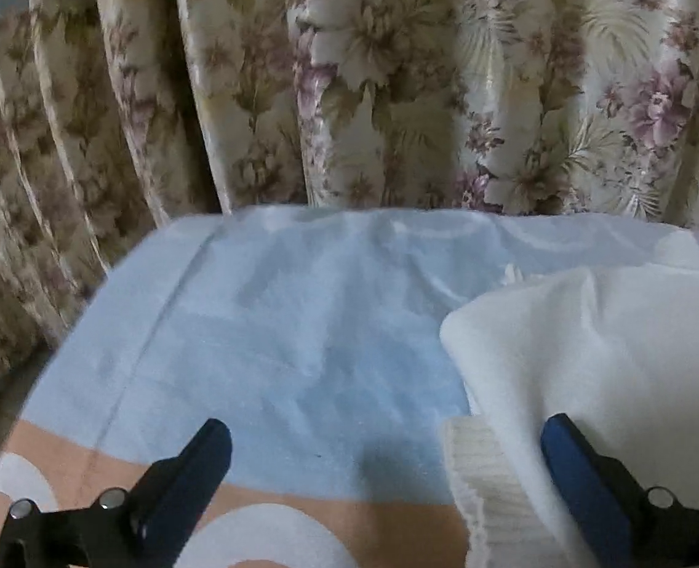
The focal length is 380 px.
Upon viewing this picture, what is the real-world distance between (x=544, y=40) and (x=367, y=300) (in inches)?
16.51

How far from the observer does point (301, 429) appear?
0.166 m

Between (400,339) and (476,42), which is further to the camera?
(476,42)

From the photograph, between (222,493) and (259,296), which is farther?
(259,296)

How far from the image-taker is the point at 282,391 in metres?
0.184

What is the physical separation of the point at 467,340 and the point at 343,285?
107 millimetres

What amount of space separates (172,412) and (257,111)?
0.440m

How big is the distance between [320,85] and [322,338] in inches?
12.00

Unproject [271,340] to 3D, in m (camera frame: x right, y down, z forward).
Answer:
(-0.045, 0.032, 0.211)

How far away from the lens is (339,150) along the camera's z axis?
1.419 ft

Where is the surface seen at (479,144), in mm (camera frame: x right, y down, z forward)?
(168, -188, 459)

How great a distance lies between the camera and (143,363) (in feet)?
0.670

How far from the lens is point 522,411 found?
120mm

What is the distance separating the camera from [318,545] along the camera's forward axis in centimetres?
12.3

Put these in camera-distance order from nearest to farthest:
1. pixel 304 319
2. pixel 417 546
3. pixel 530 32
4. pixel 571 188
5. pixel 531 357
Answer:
pixel 417 546
pixel 531 357
pixel 304 319
pixel 530 32
pixel 571 188

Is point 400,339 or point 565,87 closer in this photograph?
point 400,339

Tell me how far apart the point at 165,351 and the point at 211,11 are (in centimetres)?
42.1

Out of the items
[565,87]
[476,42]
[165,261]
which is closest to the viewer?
[165,261]

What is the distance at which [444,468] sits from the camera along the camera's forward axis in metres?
0.143

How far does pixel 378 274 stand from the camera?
0.242 m

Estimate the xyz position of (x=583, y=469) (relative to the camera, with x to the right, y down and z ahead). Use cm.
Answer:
(6.0, 4.8, 7.6)

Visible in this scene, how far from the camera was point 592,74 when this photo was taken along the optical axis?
393 millimetres

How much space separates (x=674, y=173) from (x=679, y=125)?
73 millimetres
